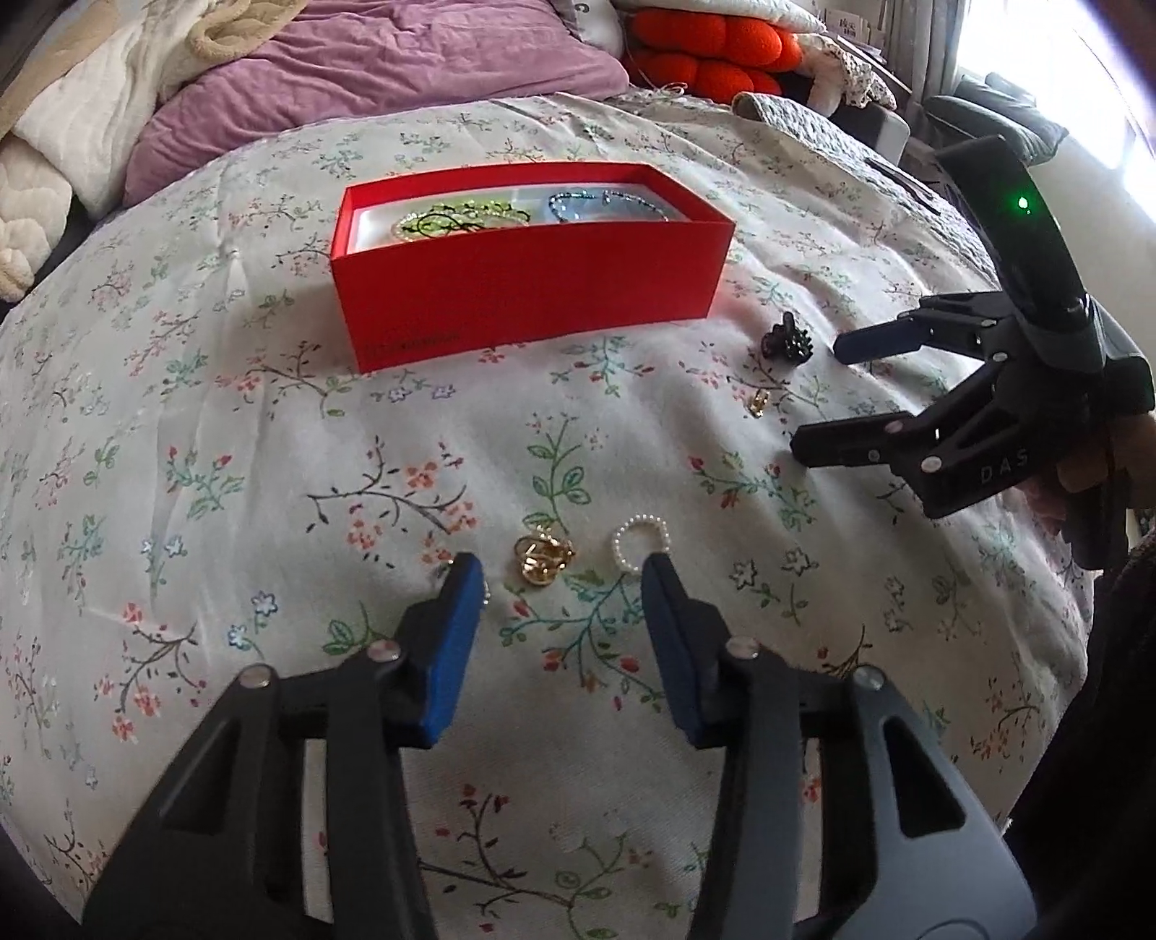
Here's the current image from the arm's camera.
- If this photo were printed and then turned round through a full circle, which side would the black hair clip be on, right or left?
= right
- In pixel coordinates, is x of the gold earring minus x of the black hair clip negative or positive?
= negative
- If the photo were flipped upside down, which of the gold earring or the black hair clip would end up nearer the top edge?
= the gold earring
